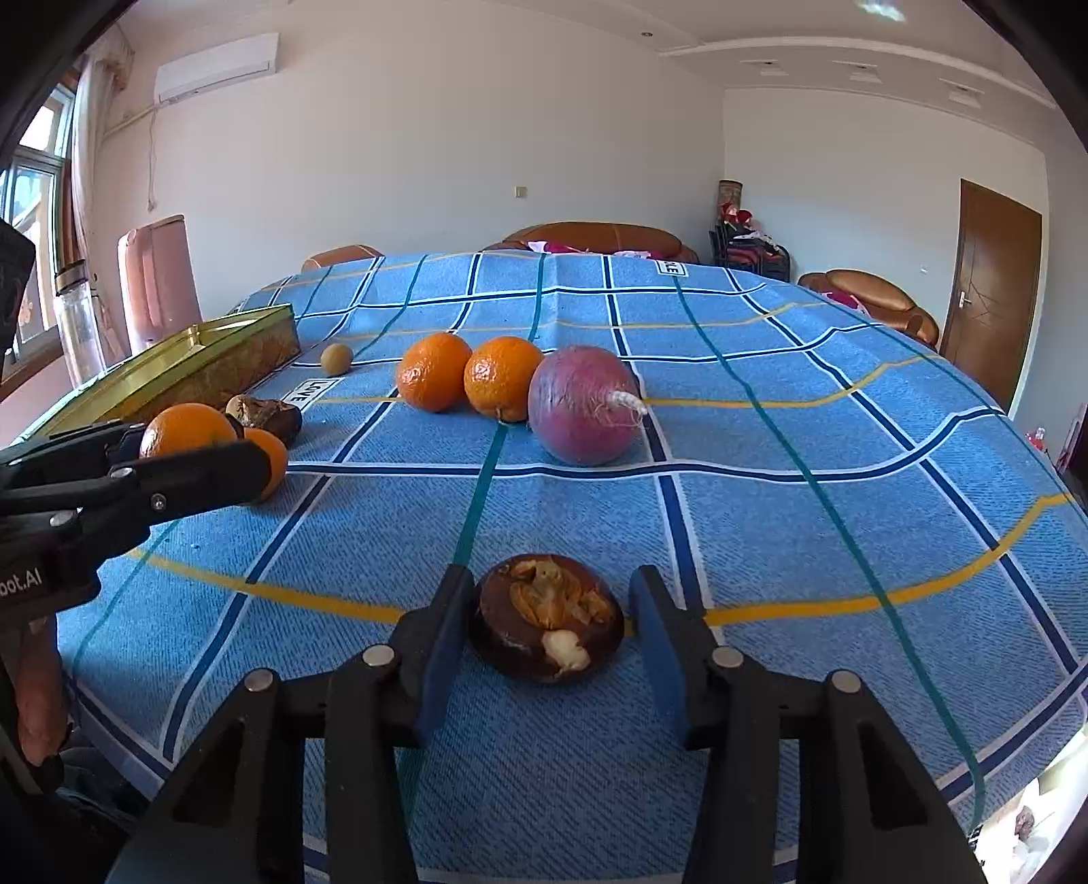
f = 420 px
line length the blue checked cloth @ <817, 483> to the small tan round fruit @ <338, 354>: 33.1 centimeters
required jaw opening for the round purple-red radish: 4.7 centimeters
